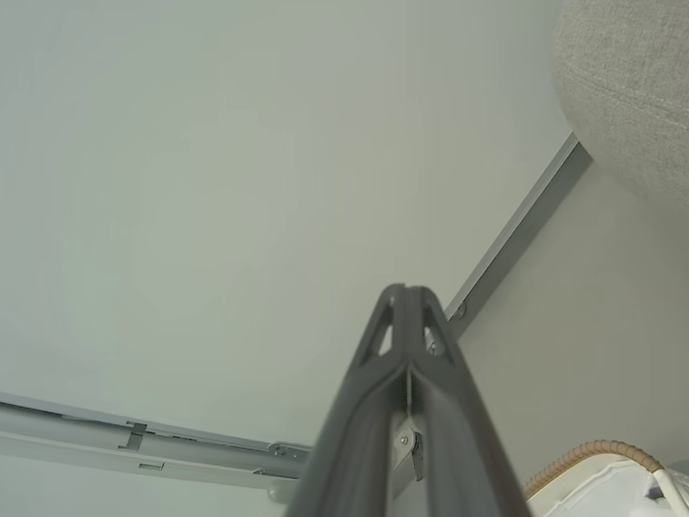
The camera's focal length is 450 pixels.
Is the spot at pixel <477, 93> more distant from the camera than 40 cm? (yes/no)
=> yes
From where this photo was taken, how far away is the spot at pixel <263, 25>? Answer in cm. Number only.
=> 53.6
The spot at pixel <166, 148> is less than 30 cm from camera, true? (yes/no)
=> no
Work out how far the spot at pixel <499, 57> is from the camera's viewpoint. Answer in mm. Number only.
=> 567
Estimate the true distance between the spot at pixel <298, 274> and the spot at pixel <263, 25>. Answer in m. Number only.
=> 0.352
